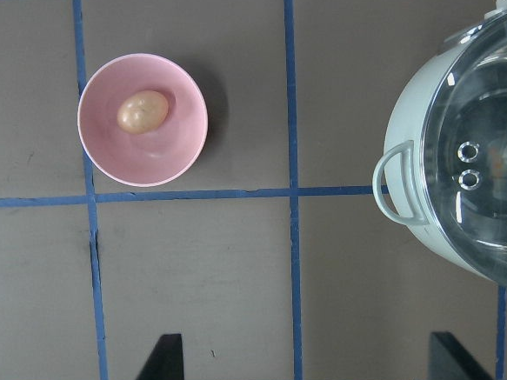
How far does the hand have to reach forward to get level with the egg in centimetres? -> Approximately 29.2 centimetres.
How far ahead, along the approach direction, is the pot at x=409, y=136 from the gripper fingers in centimetres? -> Approximately 19.7 centimetres.
Sideways distance, fingertips to the bowl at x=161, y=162 in centimetres? -> Left by 13.8 centimetres.
Right or left: which way to slide the gripper toward the pot? -> Right.
After a 60 centimetres push forward along its pointing axis, is the end effector still shy of the bowl? -> No.
